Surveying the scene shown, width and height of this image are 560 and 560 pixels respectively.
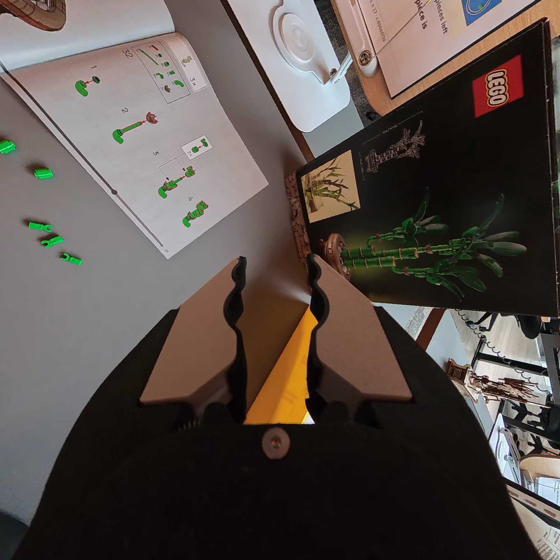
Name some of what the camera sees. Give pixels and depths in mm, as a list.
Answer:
- black set box (439,197): 205 mm
- open instruction booklet (136,127): 246 mm
- grey table (75,303): 222 mm

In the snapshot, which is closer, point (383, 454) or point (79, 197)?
point (383, 454)

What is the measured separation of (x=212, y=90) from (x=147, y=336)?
32.9cm

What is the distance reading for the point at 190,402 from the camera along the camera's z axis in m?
0.062

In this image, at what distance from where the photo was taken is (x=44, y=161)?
20.9 centimetres

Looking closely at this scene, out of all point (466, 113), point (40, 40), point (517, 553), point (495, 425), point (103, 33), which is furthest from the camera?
point (495, 425)

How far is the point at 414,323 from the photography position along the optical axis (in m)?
0.571

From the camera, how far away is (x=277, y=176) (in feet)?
1.136

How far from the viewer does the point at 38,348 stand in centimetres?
20.8

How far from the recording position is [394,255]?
25.3 centimetres

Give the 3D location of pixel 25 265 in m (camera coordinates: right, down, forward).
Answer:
(-0.220, -0.013, 0.203)

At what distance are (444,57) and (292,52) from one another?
8.56 inches

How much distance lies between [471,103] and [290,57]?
0.964ft

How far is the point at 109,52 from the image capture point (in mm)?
231

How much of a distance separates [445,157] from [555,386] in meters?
2.849

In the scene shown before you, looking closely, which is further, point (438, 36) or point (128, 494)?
point (438, 36)

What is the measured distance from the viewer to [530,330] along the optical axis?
2182mm

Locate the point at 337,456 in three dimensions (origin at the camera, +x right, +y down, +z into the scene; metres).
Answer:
(0.012, 0.036, 0.048)
